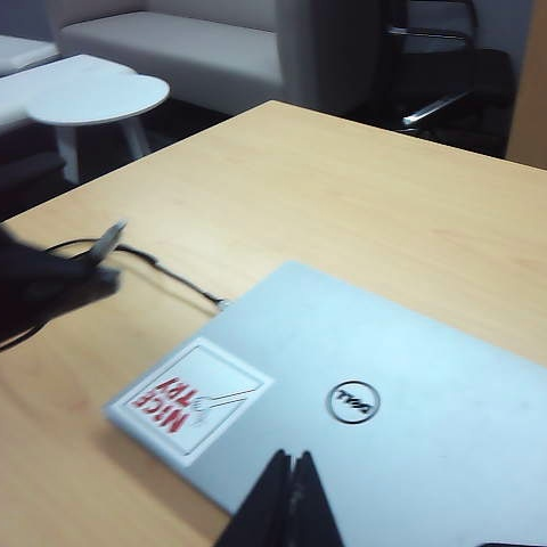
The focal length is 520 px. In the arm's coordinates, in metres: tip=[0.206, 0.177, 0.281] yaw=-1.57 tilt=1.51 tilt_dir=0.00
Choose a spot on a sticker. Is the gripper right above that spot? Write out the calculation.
Sticker: at (186, 405)
Spot straight below the gripper: below the picture
Error right in the picture ≈ -0.115 m
Error up in the picture ≈ 0.212 m
Picture right, in the arm's axes = (cos(yaw), sin(yaw)) = (cos(-1.57), sin(-1.57)) = (0.001, -1.000)
Picture up, in the arm's axes = (-sin(yaw), cos(yaw)) = (1.000, 0.001)
Move = error right * picture right + error up * picture up = -0.115 * (0.001, -1.000) + 0.212 * (1.000, 0.001) = (0.212, 0.115) m
New position = tip + move = (0.206, 0.177) + (0.212, 0.115) = (0.418, 0.292) m
Length of the move = sqrt(0.212^2 + 0.115^2) = 0.241 m
Lined up (within 0.02 m)? 0.241 >= 0.02, so no
